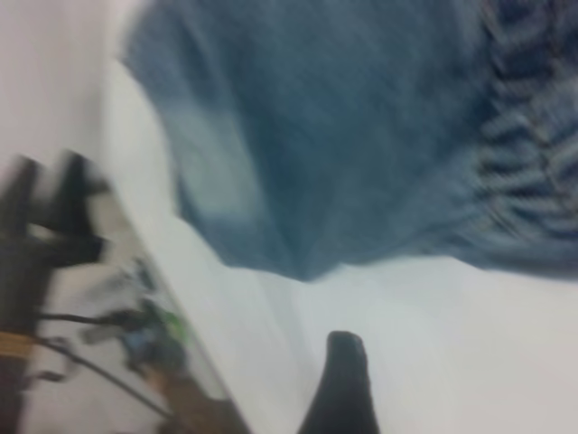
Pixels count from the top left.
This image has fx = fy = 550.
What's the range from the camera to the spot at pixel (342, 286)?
364 millimetres
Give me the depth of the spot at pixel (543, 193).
193 millimetres
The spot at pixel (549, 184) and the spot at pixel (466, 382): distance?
142 millimetres
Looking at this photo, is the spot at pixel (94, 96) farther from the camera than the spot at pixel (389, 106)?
yes
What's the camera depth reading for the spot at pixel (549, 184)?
189 millimetres
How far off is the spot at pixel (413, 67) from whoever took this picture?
213 millimetres
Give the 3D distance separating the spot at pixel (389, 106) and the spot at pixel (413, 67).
26 millimetres
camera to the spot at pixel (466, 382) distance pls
293 millimetres
